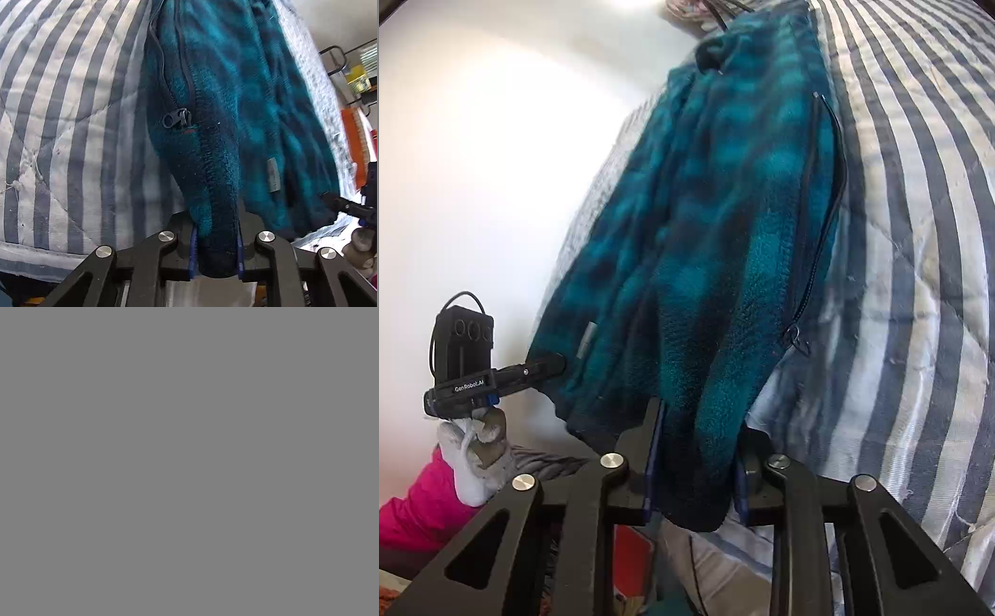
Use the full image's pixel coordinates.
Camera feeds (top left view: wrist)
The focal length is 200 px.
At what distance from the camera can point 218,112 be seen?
4.21 inches

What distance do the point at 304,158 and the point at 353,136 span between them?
2.034 m

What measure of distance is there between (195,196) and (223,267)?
0.132 feet

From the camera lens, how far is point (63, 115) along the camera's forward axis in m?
0.116

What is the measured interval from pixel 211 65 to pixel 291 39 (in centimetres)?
48.4

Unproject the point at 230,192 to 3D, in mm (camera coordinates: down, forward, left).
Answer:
(19, 95, -20)

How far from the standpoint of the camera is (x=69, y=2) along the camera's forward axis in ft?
0.392

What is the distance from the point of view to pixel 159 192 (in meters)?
0.147

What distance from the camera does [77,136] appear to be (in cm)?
11.9

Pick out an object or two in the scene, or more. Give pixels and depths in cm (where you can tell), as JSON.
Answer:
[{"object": "teal plaid fleece jacket", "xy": [230, 85]}, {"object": "blue-and-white striped quilt", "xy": [49, 68], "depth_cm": 11.2}]

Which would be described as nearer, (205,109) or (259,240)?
(259,240)

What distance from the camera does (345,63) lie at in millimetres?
1586

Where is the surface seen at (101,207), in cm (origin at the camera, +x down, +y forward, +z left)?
(3.5, 12.1, 5.7)

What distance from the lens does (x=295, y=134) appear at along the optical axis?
8.90 inches

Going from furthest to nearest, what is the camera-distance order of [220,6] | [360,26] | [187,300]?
[360,26]
[187,300]
[220,6]

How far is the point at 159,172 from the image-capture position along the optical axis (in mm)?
150

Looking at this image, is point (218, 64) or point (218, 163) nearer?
point (218, 163)

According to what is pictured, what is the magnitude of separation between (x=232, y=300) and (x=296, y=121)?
0.354 m
